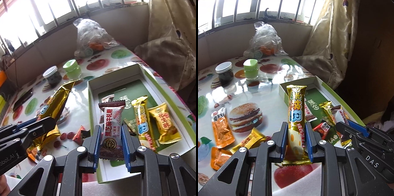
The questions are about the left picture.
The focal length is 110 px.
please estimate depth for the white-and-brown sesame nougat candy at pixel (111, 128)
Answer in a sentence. The white-and-brown sesame nougat candy at pixel (111, 128) sits 0.112 m from the camera.
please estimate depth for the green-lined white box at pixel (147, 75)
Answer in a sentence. The green-lined white box at pixel (147, 75) sits 0.232 m from the camera.
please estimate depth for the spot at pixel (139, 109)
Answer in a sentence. The spot at pixel (139, 109) sits 0.179 m from the camera.
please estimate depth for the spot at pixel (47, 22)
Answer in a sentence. The spot at pixel (47, 22) sits 0.530 m from the camera.
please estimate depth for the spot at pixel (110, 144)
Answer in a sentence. The spot at pixel (110, 144) sits 0.105 m from the camera.
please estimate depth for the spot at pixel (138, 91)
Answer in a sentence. The spot at pixel (138, 91) sits 0.241 m from the camera.
